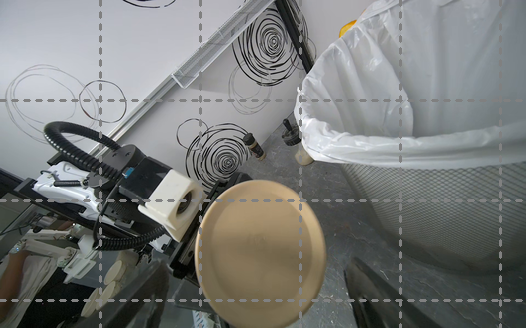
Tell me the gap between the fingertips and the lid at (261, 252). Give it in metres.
Approx. 0.01 m
